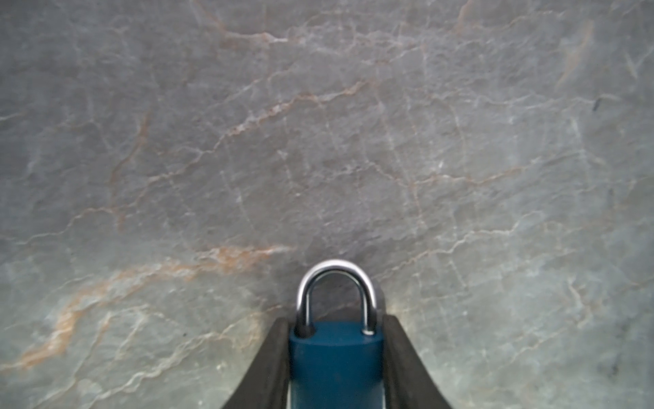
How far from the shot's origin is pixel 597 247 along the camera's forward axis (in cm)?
10.3

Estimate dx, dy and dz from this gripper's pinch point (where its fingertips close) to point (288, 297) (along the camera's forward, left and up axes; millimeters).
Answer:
(5, 18, 12)

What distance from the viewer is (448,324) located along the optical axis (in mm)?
103

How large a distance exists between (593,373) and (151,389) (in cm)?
20.2

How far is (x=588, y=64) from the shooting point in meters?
0.097

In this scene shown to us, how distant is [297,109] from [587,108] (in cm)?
12.4

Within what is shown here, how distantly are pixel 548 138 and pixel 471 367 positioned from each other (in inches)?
3.95

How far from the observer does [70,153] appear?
92mm

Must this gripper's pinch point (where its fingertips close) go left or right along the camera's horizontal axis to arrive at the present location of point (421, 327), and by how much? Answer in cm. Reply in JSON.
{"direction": "right", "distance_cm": 4.1}

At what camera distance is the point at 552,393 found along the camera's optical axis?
0.107 m

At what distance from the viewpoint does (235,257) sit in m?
0.097

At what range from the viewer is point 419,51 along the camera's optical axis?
0.308 feet

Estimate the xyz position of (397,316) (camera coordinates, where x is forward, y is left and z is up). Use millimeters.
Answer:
(101, -29, -47)

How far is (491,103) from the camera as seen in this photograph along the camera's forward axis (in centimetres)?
9.6

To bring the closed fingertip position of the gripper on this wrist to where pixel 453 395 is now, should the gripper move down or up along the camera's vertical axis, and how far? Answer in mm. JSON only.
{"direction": "down", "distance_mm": 32}

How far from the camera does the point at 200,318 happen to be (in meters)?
0.098

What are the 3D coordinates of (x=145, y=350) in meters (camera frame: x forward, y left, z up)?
(0.099, 0.080, -0.060)

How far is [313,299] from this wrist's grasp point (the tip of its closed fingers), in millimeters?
14

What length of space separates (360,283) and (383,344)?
2.2 cm

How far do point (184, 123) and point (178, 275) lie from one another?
0.193ft

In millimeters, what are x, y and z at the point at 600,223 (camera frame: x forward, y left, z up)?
(102, -120, -9)

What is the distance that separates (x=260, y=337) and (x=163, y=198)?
6.9cm
